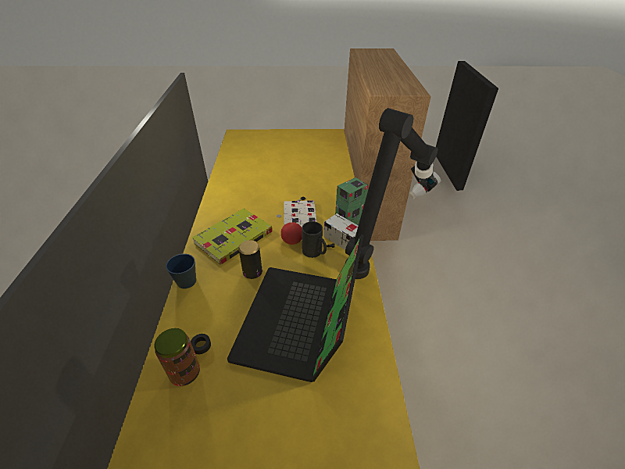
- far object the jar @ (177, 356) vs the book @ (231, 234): the book
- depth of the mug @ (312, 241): 1.20 meters
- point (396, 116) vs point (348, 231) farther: point (348, 231)
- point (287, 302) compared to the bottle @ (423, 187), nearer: point (287, 302)
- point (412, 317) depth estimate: 1.80 meters
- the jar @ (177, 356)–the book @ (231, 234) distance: 0.56 meters
